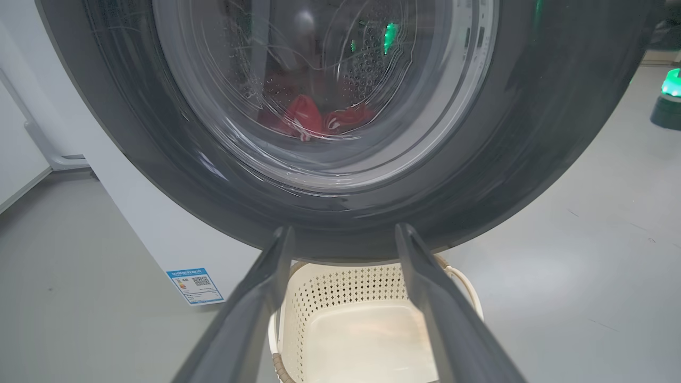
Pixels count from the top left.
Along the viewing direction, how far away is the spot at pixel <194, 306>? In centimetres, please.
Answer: 43.6 centimetres
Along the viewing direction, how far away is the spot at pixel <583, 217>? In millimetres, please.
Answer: 719 millimetres
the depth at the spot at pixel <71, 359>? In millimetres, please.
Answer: 342 millimetres
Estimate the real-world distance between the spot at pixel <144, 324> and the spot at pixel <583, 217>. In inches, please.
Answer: 41.8 inches
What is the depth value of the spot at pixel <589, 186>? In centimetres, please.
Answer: 81.1 centimetres
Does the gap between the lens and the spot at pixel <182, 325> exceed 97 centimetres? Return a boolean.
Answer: false
